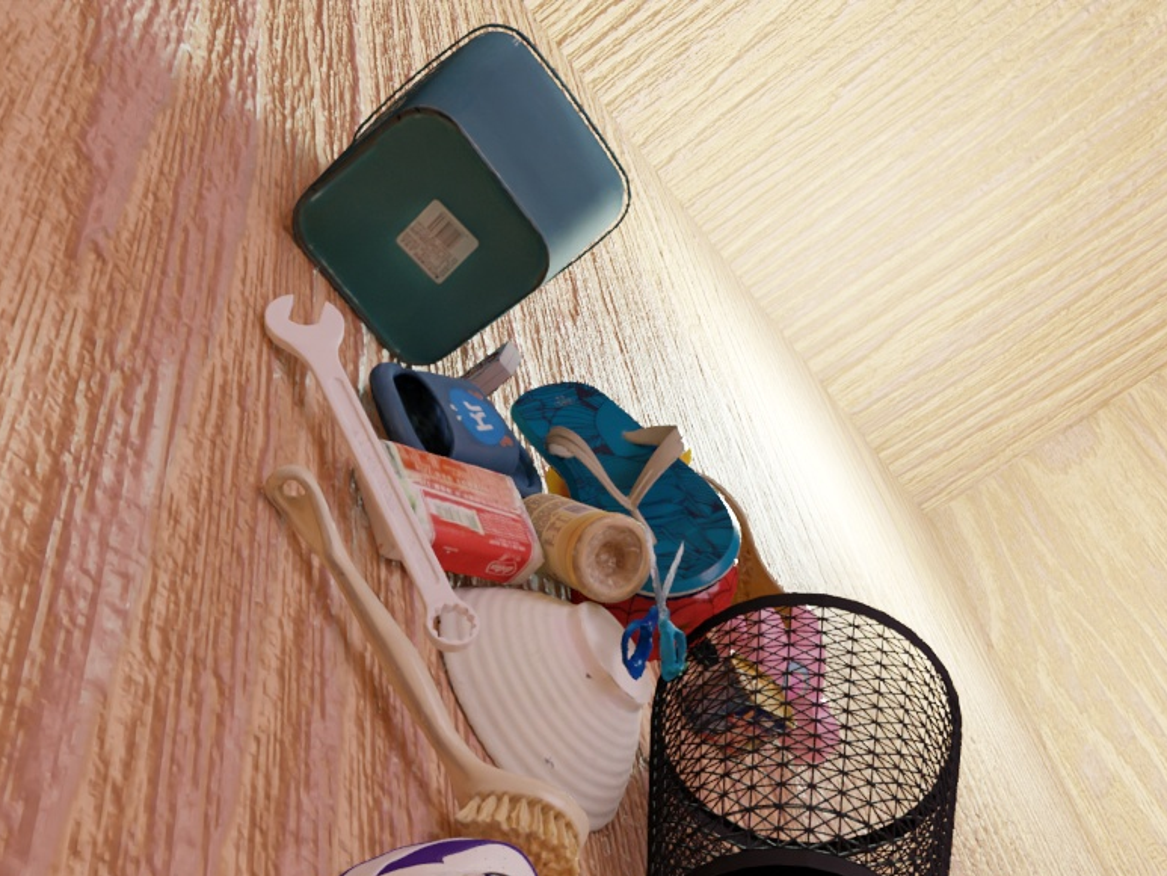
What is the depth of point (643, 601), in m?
1.013
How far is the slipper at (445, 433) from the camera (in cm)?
97.3
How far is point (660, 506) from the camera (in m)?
1.001
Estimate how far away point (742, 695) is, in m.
1.123
